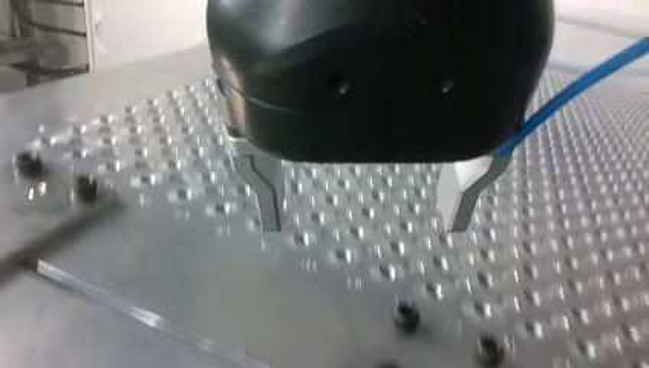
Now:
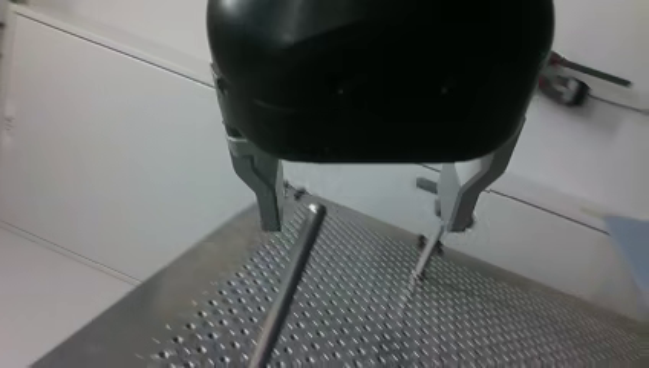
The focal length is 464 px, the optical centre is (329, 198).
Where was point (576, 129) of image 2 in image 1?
out of view
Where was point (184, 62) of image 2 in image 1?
out of view
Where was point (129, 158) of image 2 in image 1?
hidden
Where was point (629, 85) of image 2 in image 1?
out of view
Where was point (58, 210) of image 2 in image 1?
hidden
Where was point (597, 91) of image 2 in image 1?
out of view
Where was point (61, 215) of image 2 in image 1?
hidden
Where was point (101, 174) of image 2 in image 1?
hidden
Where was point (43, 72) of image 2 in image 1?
out of view
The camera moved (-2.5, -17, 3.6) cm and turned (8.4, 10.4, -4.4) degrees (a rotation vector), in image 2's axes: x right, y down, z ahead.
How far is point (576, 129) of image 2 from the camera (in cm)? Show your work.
Same point in image 1: out of view, so can't triangulate
Estimated depth ~ 124.6 cm
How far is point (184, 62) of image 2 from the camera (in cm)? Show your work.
Same point in image 1: out of view, so can't triangulate
Estimated depth ~ 131.2 cm
